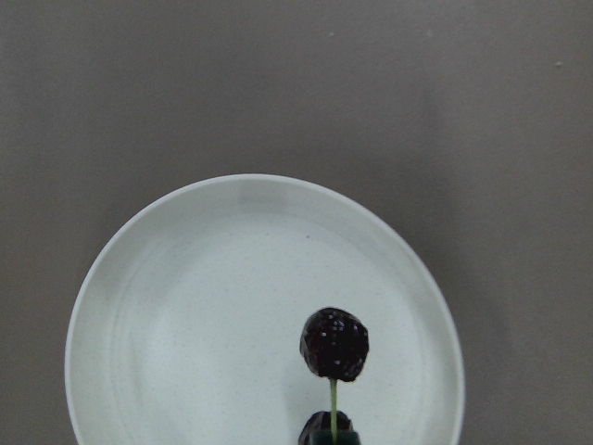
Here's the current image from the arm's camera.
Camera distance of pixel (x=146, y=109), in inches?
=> 9.9
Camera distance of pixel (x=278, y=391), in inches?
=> 9.1
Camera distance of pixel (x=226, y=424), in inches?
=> 9.2
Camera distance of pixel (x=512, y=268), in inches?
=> 8.7
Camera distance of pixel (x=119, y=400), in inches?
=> 9.2
